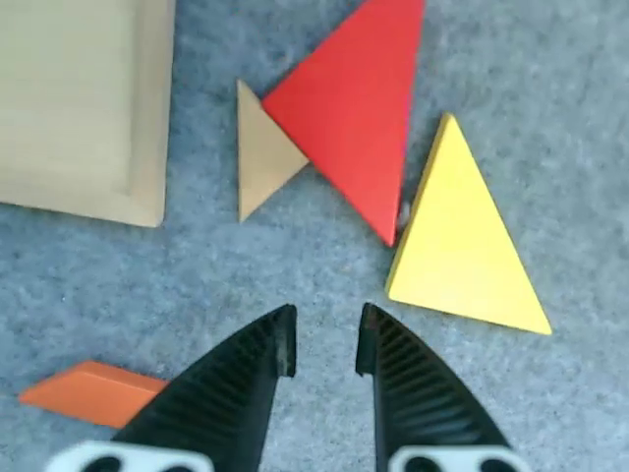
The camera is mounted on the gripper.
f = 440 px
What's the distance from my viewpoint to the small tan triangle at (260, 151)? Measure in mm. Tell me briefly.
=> Roughly 152 millimeters.
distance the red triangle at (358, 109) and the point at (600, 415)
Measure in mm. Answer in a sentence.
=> It comes to 176 millimeters.
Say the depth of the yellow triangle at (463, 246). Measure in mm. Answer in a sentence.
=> It's roughly 163 millimeters from the lens.
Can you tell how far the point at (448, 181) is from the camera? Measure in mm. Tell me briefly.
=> Estimated at 155 millimeters.
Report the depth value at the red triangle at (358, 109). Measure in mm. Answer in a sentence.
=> It's about 147 millimeters away.
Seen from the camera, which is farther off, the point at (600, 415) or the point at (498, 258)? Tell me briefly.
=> The point at (600, 415).
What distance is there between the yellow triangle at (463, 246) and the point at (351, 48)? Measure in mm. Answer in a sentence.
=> I'd say 79 millimeters.
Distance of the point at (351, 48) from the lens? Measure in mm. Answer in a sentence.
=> That's 141 millimeters.
